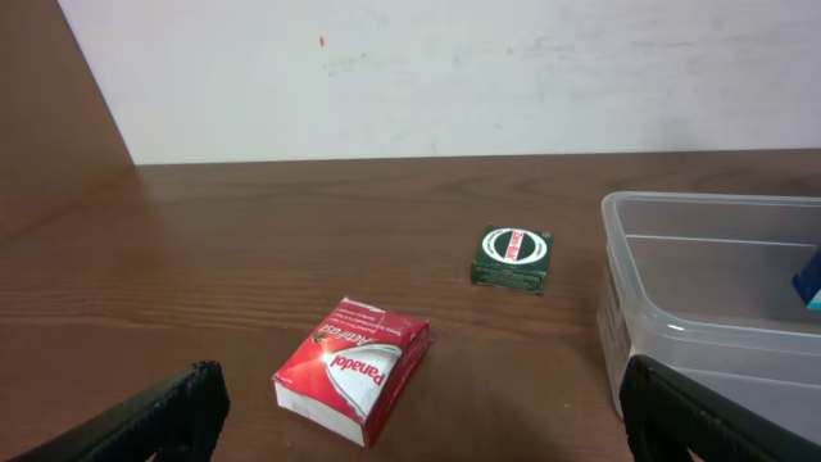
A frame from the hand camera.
**Question:** How far forward must the end effector still travel before its fingertips draw level with the small green box at (511, 261)? Answer in a sentence.
**Answer:** The forward offset of the small green box at (511, 261) from the gripper's fingertips along the gripper's pointing direction is 23.5 cm.

**Question:** Going 5 cm along the direction the fingers point: short of the red Panadol box at (343, 376) still? Reply YES or NO.
**Answer:** YES

**Question:** Current distance from fingertips to the container at (702, 309)? Answer in a sentence.
**Answer:** Measured from the fingertips, the container at (702, 309) is 32.1 cm away.

**Question:** How far across, left or right, is the small green box at (511, 261) from the jaws? Answer in a sentence.
**Answer:** The side-to-side move that centers the gripper on the small green box at (511, 261) is 8.2 cm right.

